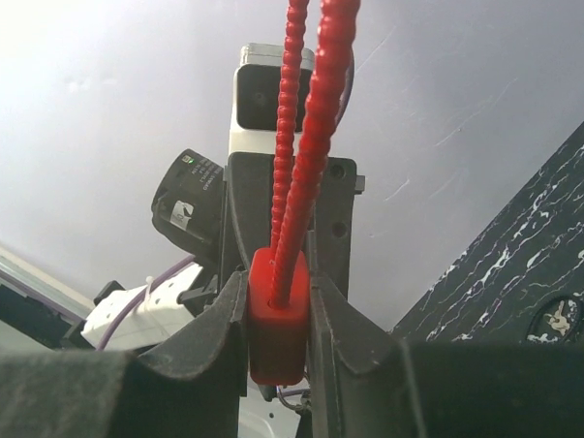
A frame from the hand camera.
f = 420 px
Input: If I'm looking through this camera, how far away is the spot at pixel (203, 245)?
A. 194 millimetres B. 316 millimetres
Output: B
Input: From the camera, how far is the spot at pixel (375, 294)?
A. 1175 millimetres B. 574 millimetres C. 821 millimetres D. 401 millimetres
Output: C
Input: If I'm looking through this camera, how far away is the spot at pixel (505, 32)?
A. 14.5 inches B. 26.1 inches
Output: B
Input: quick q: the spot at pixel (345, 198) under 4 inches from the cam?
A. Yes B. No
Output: B
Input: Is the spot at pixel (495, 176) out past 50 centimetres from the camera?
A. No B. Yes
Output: B
